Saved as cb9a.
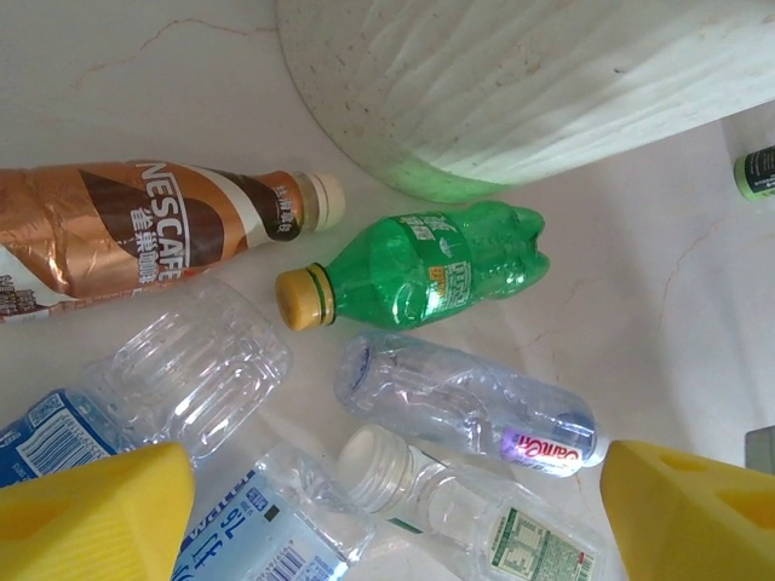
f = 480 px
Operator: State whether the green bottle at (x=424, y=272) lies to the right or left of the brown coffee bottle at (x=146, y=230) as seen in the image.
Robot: right
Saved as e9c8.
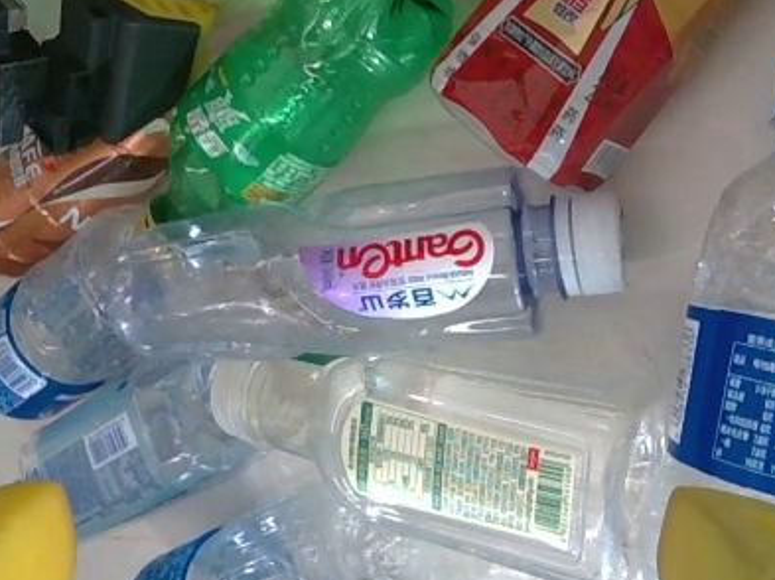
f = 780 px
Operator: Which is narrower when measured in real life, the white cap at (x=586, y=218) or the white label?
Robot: the white cap
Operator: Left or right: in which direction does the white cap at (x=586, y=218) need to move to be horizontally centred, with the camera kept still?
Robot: left
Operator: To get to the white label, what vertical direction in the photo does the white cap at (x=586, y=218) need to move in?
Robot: down
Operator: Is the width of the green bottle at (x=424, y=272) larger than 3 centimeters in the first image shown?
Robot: yes
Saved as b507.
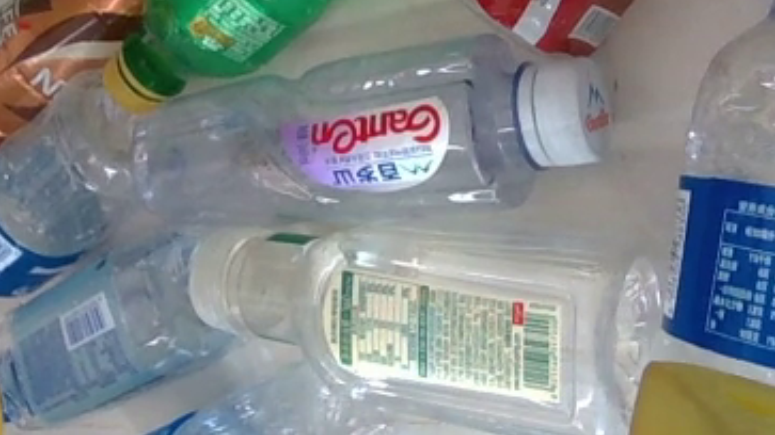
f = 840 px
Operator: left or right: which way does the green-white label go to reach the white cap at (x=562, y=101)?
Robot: right
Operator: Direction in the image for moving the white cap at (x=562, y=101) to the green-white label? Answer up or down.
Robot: down
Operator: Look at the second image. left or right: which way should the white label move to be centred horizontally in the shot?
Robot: left
